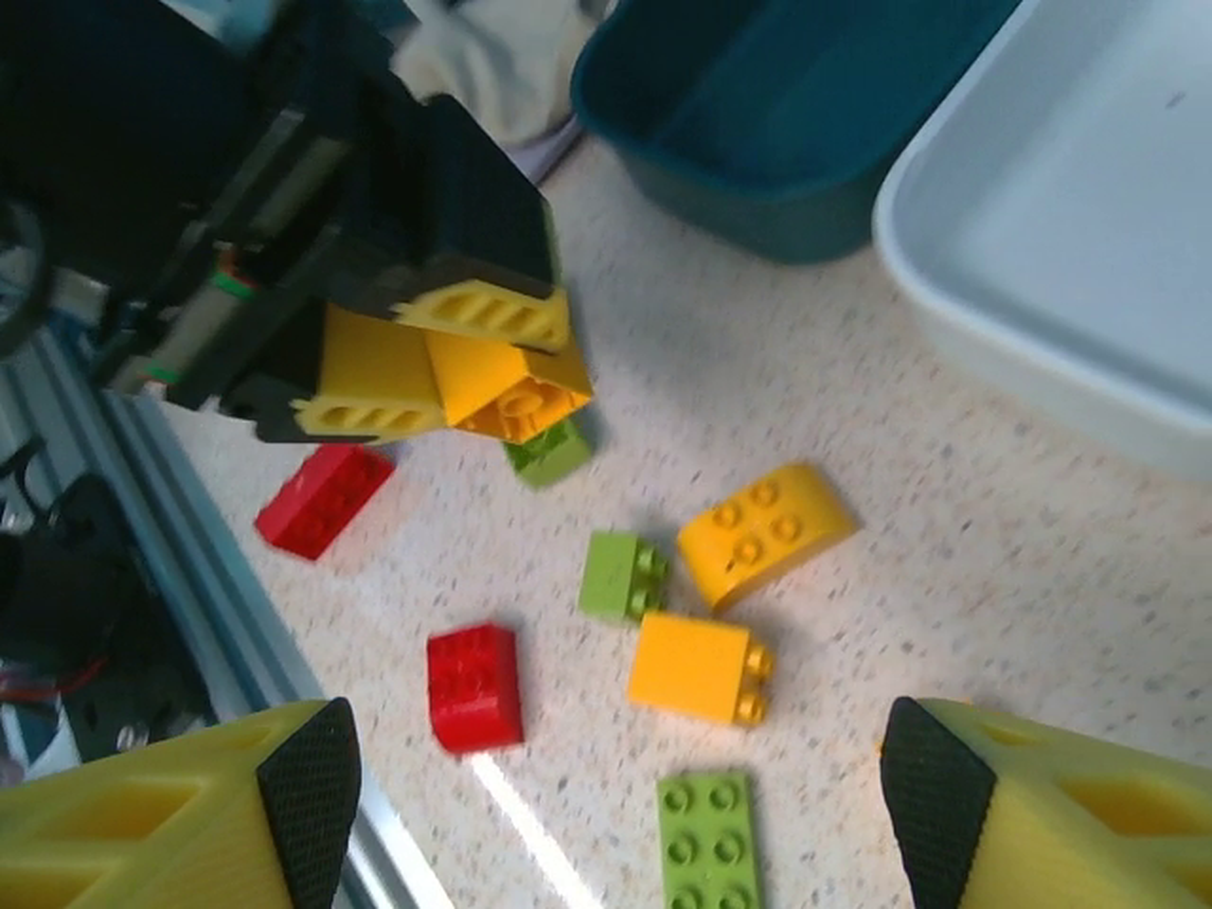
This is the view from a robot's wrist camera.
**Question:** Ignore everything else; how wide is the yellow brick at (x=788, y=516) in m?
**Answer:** 0.034

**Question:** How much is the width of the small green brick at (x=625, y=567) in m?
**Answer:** 0.031

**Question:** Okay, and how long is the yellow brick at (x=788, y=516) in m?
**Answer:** 0.060

